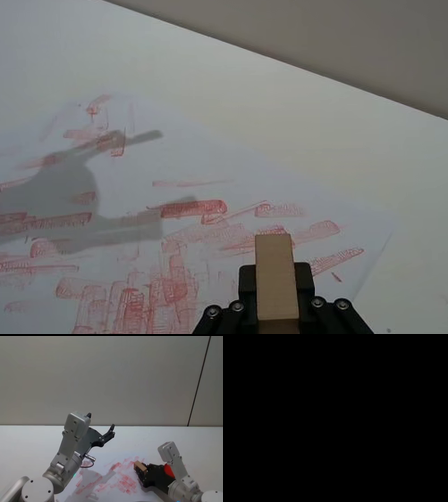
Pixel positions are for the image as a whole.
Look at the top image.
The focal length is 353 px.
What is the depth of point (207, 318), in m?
0.139
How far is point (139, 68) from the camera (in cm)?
36.3
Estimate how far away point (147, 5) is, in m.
0.475
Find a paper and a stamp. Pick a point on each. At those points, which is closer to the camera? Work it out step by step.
Paper: pixel (106, 265), depth ≈ 19.4 cm
Stamp: pixel (274, 286), depth ≈ 14.9 cm
Comparison: 14.9 < 19.4
Closer: stamp
